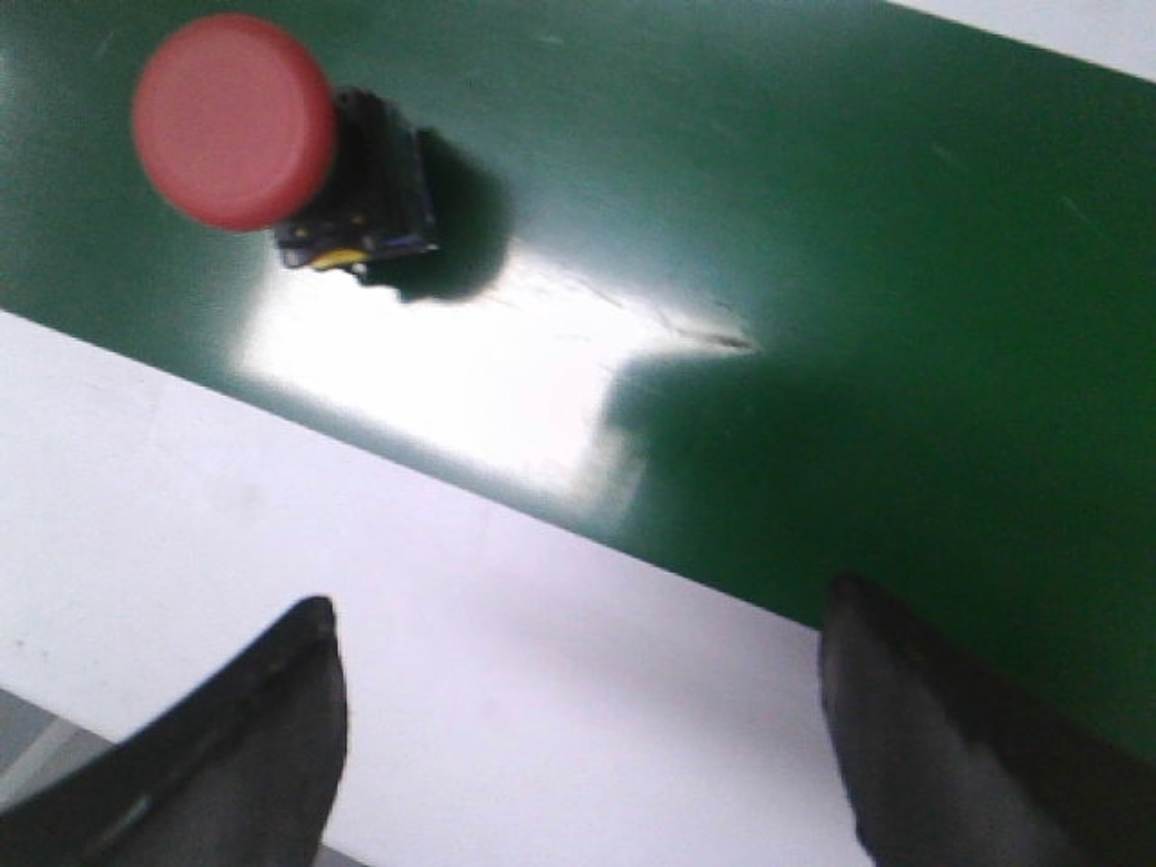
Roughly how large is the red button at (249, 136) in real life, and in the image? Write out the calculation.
True size ≈ 3.6 cm
Edges: (160, 47), (309, 196)
Size in the image = sqrt((309 - 160)^2 + (196 - 47)^2) = 211 px
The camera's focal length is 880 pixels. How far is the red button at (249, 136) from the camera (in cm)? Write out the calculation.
Depth = focal length * true size / size in the image = 880 * 3.6 / 211 = 15.0 cm
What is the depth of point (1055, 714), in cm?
8.0
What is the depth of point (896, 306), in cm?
20.9
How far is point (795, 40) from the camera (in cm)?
20.9
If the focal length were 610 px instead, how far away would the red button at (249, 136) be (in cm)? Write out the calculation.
Depth = focal length * true size / size in the image = 610 * 3.6 / 211 = 10.4 cm
